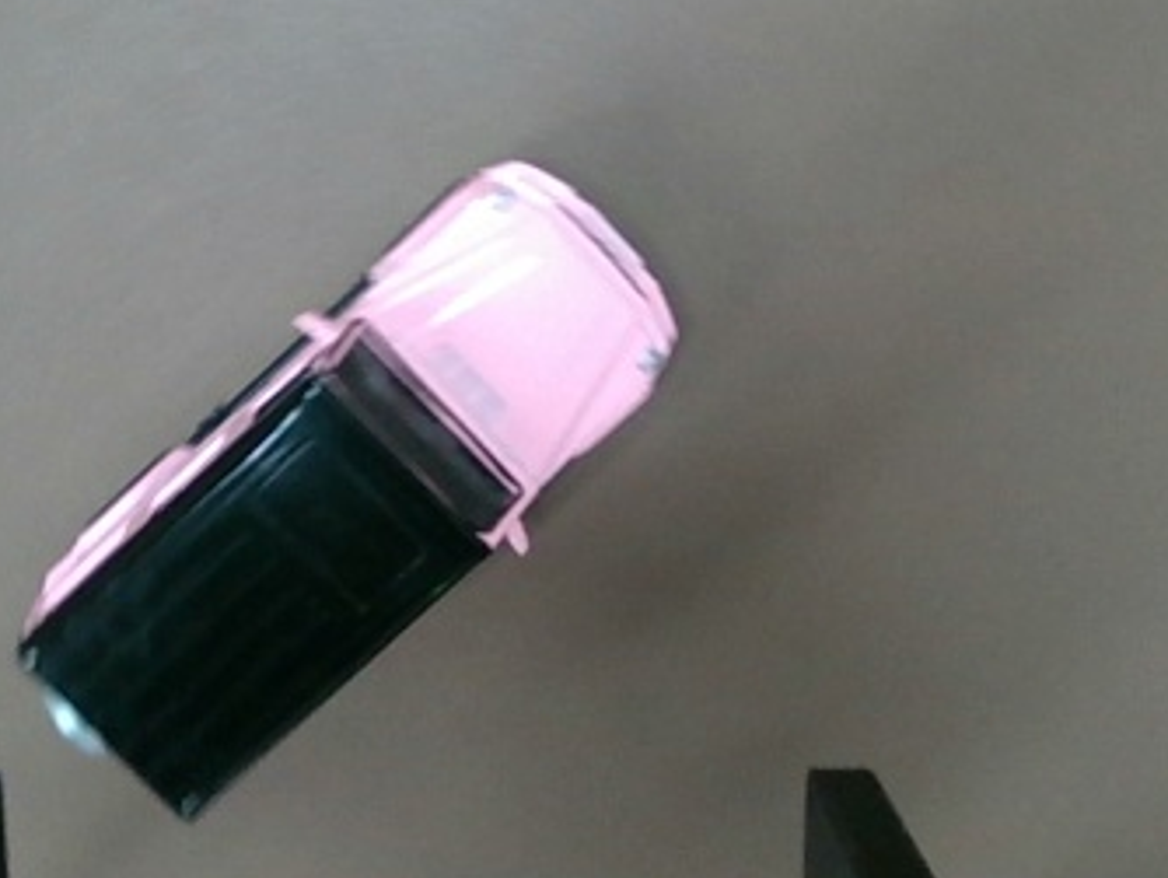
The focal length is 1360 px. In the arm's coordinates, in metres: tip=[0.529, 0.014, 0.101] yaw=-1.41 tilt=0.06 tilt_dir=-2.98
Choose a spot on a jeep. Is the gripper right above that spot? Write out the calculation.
Jeep: at (361, 494)
Spot straight below the gripper: (431, 601)
Gap right in the image ≈ -0.011 m
Gap up in the image ≈ 0.018 m
Image right, in the arm's axes = (cos(yaw), sin(yaw)) = (cos(-1.41), sin(-1.41)) = (0.160, -0.987)
Image up, in the arm's axes = (-sin(yaw), cos(yaw)) = (0.987, 0.160)
Move = gap right × image right + gap up × image up = -0.011 × (0.160, -0.987) + 0.018 × (0.987, 0.160) = (0.016, 0.014) m
New position = tip + move = (0.529, 0.014) + (0.016, 0.014) = (0.545, 0.028) m
Distance to move = √(0.016² + 0.014²) = 0.021 m
Lined up (within 0.02 m)? 0.021 ≥ 0.02, so no
